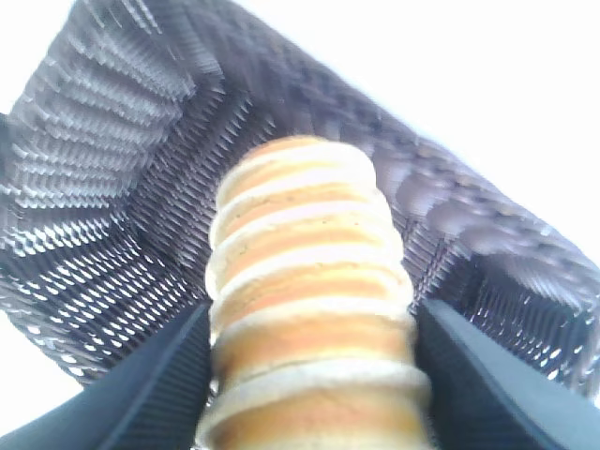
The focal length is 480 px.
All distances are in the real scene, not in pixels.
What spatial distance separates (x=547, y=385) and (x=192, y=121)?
282mm

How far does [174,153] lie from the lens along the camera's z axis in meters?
0.323

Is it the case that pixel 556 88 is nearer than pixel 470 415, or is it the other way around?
pixel 470 415

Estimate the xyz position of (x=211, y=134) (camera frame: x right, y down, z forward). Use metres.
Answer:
(-0.061, -0.053, 0.321)

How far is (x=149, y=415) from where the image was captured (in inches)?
3.11

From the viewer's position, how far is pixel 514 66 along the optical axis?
1.004 feet

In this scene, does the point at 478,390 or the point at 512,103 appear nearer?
the point at 478,390

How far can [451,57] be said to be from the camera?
30.9 centimetres

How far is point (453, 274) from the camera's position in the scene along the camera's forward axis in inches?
12.18

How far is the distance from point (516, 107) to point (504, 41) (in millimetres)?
43

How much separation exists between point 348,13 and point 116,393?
0.288 metres

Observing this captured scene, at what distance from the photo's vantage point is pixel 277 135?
1.042 feet

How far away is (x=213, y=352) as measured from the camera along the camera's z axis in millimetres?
114

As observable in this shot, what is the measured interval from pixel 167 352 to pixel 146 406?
0.015 metres

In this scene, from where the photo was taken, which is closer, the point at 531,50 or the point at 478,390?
the point at 478,390

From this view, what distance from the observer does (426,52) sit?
1.016 ft

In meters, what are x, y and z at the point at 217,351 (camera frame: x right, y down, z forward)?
(-0.020, 0.032, 0.112)

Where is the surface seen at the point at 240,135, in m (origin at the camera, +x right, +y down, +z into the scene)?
(-0.042, -0.053, 0.319)

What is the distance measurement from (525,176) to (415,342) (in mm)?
223

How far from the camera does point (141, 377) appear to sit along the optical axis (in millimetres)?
83

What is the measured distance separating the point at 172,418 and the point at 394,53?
0.274 meters
